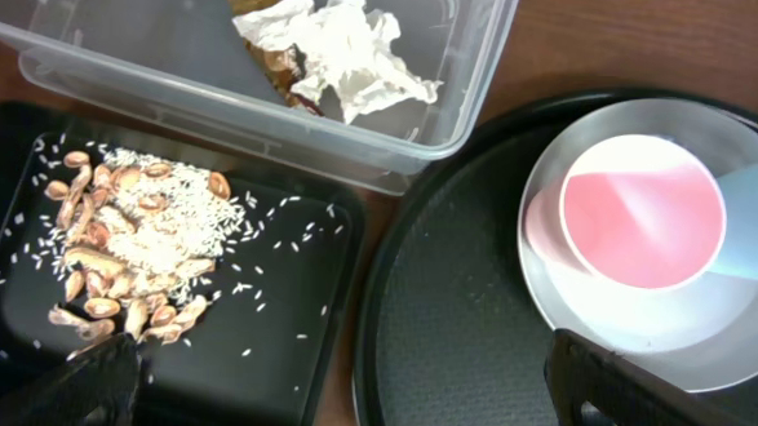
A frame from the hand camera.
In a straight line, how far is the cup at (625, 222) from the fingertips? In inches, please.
9.0in.

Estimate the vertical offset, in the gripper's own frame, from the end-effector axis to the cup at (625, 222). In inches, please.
1.8in down.

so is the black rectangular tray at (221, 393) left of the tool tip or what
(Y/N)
Y.

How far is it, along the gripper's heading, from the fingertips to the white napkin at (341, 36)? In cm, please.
21.9cm.

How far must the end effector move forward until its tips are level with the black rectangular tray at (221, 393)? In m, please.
0.125m.

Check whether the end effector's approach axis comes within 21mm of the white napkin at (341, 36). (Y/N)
N.

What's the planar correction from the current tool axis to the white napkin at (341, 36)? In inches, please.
0.1in left; 2.0in up.

